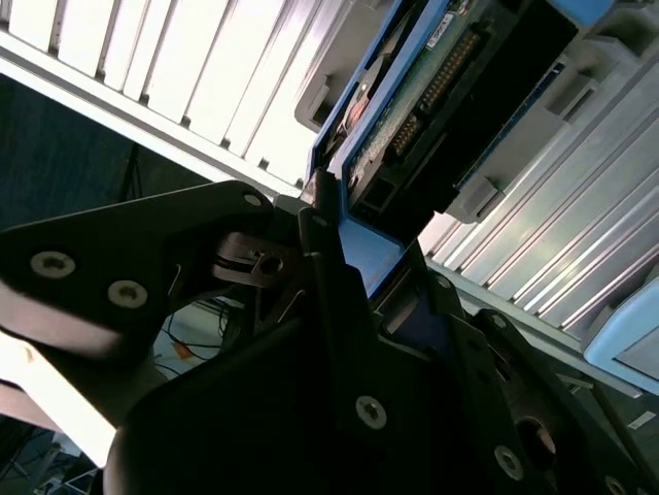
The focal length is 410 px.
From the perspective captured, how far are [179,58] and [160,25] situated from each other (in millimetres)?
28

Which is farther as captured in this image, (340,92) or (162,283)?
(340,92)

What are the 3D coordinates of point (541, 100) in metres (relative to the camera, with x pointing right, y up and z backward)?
(0.180, 0.122, -0.343)

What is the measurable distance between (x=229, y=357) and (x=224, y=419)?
12mm

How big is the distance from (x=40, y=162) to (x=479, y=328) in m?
1.53

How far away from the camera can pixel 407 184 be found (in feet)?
0.43

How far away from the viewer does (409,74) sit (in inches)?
5.42

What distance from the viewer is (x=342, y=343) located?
78 mm

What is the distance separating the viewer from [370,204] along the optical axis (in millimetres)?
136

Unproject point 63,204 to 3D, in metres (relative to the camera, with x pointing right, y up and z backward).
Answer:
(-0.886, 0.132, -1.352)

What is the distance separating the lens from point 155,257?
0.08 meters

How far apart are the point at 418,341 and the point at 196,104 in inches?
12.96

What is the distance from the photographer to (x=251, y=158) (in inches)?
15.35

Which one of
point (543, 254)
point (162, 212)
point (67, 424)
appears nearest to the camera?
point (67, 424)

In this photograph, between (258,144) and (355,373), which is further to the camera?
(258,144)

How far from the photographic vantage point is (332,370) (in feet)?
0.23

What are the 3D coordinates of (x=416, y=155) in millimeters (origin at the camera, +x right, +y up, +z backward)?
(27, 28, -127)

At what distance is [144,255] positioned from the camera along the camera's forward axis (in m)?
0.08

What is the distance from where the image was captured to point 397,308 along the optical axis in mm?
134

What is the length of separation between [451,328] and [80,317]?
0.08 m

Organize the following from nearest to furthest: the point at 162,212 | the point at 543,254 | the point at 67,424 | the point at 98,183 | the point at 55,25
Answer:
1. the point at 67,424
2. the point at 162,212
3. the point at 55,25
4. the point at 543,254
5. the point at 98,183

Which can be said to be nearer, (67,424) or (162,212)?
(67,424)

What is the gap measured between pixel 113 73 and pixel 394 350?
373 millimetres
